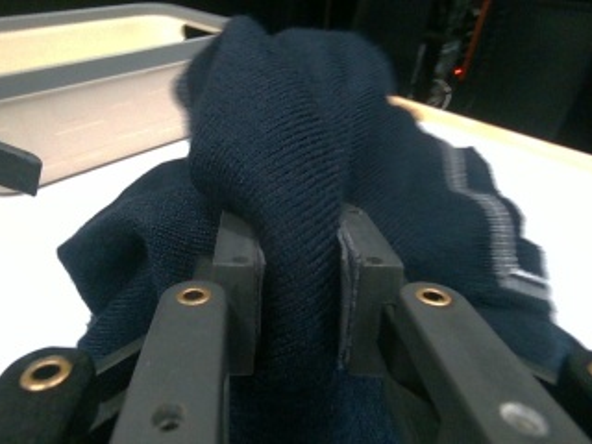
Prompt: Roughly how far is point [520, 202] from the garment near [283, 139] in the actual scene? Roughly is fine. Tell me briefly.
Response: Best guess: 28 centimeters.

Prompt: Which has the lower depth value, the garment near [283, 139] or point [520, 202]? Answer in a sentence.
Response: That's the garment near [283, 139].

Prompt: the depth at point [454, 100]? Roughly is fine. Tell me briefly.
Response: About 184 centimeters from the camera.

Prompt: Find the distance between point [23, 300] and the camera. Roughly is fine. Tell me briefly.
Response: 21 centimeters.

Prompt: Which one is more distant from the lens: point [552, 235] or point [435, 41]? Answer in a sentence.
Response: Point [435, 41] sits farther back.

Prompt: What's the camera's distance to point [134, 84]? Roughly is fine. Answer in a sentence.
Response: That's 30 centimeters.

